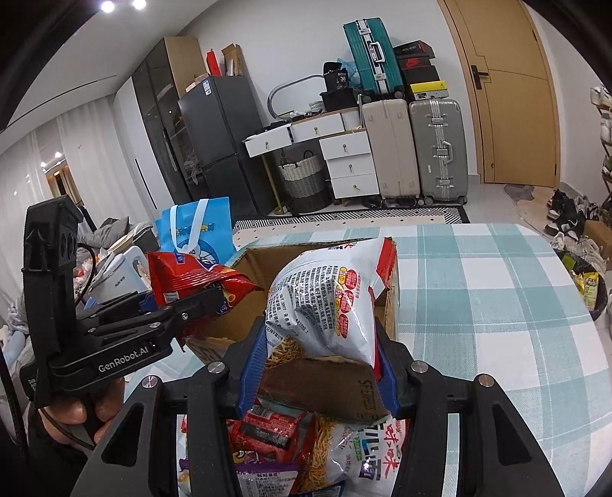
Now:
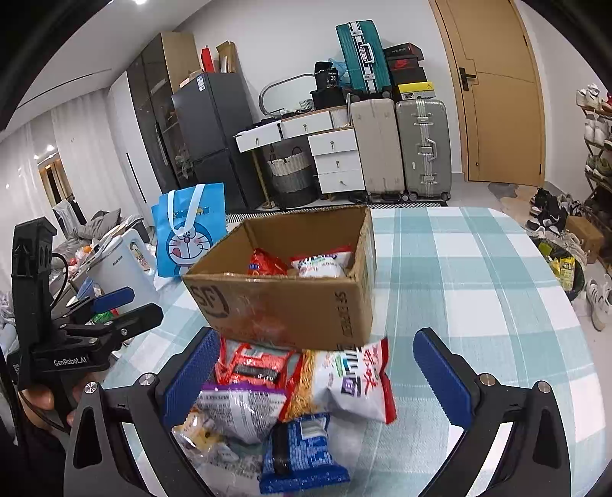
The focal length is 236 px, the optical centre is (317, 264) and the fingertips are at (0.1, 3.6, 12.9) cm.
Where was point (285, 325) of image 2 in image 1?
[297, 394]
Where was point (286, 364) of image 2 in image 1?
[298, 427]
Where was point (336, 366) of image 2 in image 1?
[355, 447]
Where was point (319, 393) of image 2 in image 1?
[334, 476]
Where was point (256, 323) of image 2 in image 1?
[264, 386]
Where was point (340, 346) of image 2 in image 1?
[361, 415]
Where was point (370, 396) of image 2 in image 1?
[390, 477]
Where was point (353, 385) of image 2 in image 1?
[373, 469]
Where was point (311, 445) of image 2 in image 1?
out of view
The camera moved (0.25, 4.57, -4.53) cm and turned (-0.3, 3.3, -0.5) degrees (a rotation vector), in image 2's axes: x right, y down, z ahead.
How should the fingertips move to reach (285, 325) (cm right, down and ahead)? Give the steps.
Same point in image 1: (297, 394)
Lens distortion: too large to triangulate
Depth by eye: about 21.2 cm
Right of the camera: about -3.0 cm
Down from the camera: about 5.7 cm
Offset = (right, down, depth) - fingertips = (-3.0, 5.7, 21.2) - (0.1, 3.6, 12.9) = (-3.1, 2.1, 8.3) cm
Between the fingers? no
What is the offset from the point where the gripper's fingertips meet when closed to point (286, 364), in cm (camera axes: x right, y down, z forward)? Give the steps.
Same point in image 1: (298, 427)
Lens distortion: too large to triangulate
Depth by eye: about 21.8 cm
Right of the camera: about -3.0 cm
Down from the camera: about 9.9 cm
Offset = (right, down, depth) - fingertips = (-3.0, 9.9, 21.8) - (0.1, 3.6, 12.9) = (-3.1, 6.3, 8.9) cm
Between the fingers? no
